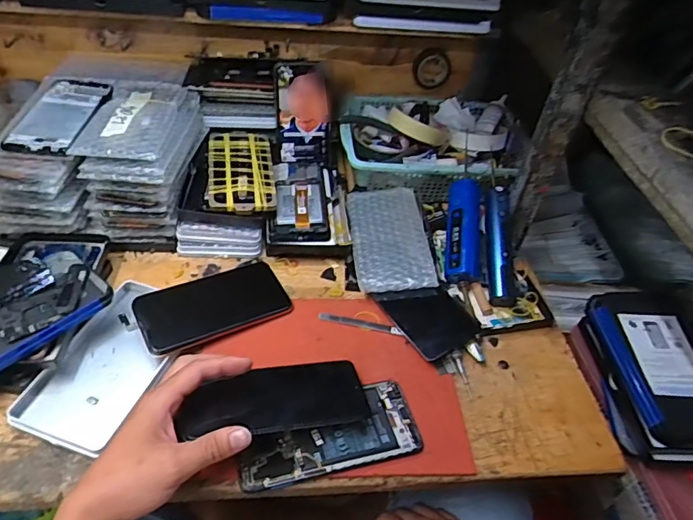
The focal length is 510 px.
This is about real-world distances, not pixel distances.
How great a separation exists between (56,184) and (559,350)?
0.565 meters

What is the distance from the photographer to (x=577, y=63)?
0.494 meters

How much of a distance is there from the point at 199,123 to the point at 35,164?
200mm

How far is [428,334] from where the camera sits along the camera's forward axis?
54.1 cm

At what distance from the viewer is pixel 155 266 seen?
1.973ft

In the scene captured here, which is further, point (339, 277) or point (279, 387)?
point (339, 277)

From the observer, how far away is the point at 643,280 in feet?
2.702

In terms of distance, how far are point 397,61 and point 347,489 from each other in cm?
57.4

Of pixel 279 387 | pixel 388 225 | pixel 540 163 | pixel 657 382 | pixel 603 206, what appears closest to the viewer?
pixel 279 387

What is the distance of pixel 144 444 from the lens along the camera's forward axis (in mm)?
384

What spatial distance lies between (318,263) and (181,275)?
0.162 meters

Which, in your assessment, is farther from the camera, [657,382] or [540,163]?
[540,163]

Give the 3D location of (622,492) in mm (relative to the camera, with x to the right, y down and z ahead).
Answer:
(289, 244, 541)

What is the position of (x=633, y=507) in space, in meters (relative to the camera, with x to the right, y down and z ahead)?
(0.289, 0.250, 0.521)

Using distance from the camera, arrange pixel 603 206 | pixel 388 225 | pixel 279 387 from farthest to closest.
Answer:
1. pixel 603 206
2. pixel 388 225
3. pixel 279 387

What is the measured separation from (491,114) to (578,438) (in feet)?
1.553

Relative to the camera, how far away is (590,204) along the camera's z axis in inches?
33.68

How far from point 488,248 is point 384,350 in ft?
0.602

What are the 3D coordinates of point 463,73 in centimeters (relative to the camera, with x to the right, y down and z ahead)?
(16.7, -26.7, 73.5)

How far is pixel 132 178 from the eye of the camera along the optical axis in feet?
1.792

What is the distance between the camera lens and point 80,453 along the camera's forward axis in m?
0.432

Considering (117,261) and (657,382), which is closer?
(657,382)

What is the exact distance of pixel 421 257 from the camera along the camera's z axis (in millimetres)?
594
